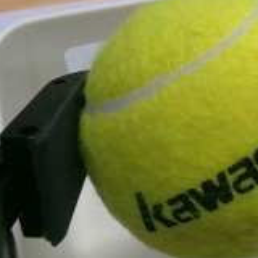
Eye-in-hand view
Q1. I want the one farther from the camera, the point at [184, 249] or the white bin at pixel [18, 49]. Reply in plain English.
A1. the white bin at pixel [18, 49]

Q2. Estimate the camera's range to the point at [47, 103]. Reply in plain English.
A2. 8.6 cm or so.

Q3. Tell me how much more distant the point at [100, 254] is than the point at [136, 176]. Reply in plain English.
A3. The gap is 14.7 cm.

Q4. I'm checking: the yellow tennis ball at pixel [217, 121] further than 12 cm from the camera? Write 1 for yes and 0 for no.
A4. 0

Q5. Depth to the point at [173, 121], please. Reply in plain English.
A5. About 5.6 cm.

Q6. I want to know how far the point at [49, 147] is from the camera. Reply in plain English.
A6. It's roughly 7.5 cm from the lens.

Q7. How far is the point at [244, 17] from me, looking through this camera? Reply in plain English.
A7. About 5.8 cm from the camera.

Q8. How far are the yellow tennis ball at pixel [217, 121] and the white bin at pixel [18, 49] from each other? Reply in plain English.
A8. 13.6 cm

